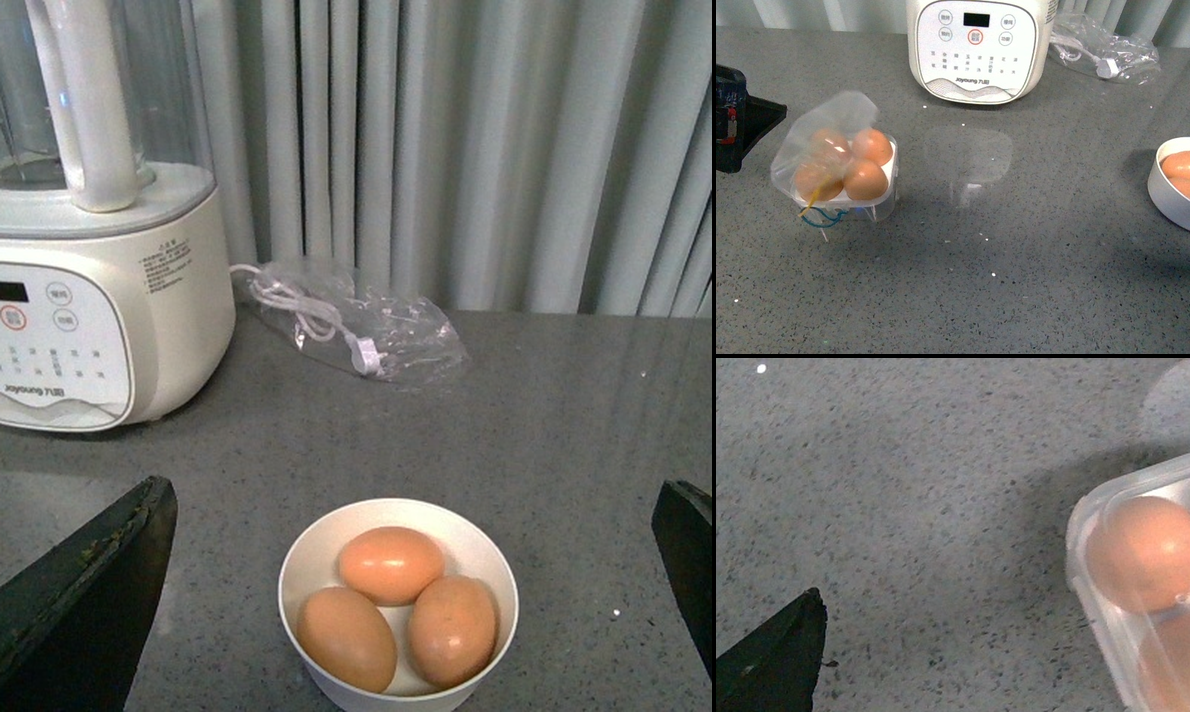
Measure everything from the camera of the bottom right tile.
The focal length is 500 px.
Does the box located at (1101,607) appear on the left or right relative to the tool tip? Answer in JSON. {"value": "right"}
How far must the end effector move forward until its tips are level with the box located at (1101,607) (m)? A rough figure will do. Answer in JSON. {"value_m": 0.06}
